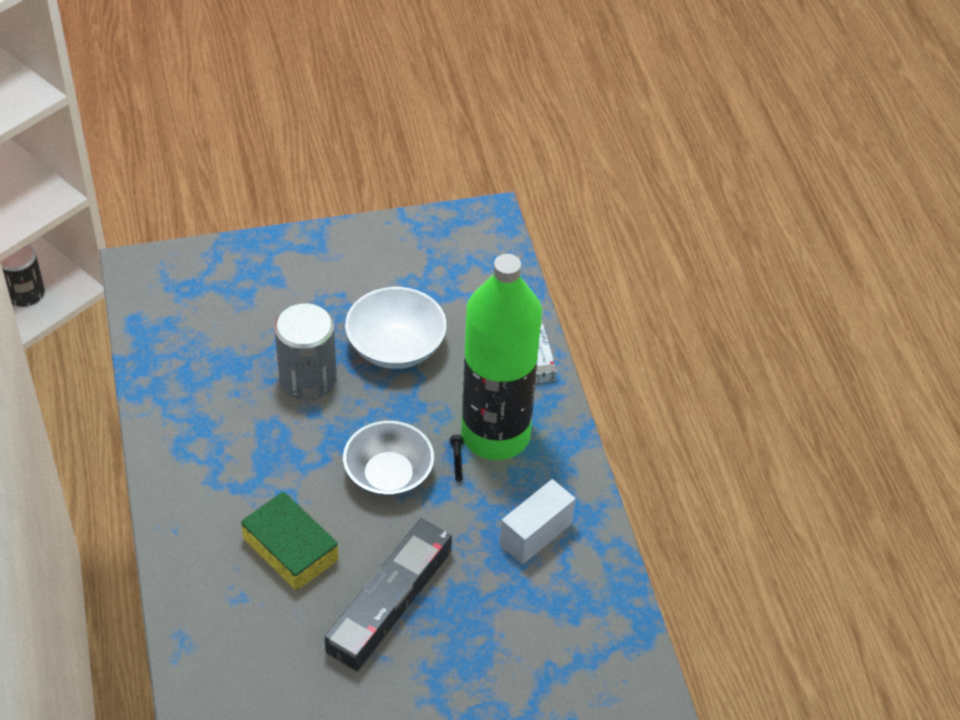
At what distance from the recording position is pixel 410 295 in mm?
2190

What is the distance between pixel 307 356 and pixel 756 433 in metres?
1.237

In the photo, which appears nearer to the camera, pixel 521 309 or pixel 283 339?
pixel 521 309

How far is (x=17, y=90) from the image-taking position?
2825 millimetres

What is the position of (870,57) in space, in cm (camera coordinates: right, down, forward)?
(88.5, -68.6, 374.8)

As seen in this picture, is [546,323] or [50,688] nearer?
[50,688]

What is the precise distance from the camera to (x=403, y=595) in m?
1.892

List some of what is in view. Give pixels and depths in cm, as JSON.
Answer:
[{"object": "can", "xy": [306, 351], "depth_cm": 204.0}, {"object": "bottle", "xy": [500, 363], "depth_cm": 192.3}]

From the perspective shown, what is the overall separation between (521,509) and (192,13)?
216.8 cm

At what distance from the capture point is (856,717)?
267.5cm

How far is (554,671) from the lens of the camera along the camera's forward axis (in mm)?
1878

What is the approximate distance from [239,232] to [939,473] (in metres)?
1.411

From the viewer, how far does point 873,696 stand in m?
2.700

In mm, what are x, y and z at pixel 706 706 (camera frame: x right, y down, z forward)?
(367, 561, 2678)

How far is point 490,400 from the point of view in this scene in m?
1.978

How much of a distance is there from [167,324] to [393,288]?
11.95 inches

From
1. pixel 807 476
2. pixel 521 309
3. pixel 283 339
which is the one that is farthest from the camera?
pixel 807 476

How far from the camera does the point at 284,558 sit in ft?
6.298
